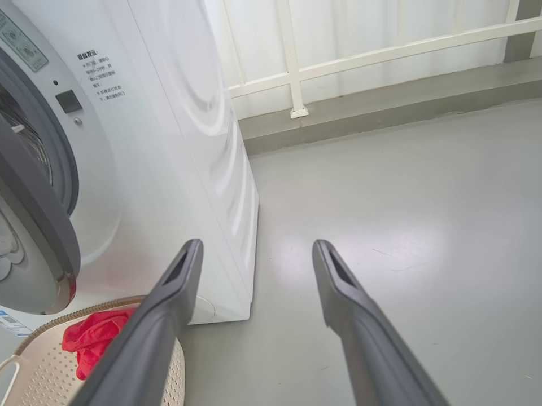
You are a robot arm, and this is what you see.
From the camera, how far is the clothes seen at (94,338)? Answer in a sentence.
It's 39.6 cm away.

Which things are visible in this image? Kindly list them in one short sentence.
A washing machine, a basket, a red cloth item, a railing and gripper fingers are visible.

Which object, the white railing seen at (294,56) or the spot at pixel (316,83), has more distance to the camera? Tell me briefly.
the spot at pixel (316,83)

How far back from the lens is the white washing machine seen at (158,141)? Answer in a sentence.
I'd say 31.2 cm.

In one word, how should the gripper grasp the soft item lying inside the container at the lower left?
Gently

Can you tell how far the spot at pixel (246,189) is from the camera? Tell me briefly.
73.1 cm from the camera.

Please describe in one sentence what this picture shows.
A two-fingered gripper is positioned over a grey floor beside an open white front-loading washing machine and a basket holding red fabric, with a pale railing in the background.

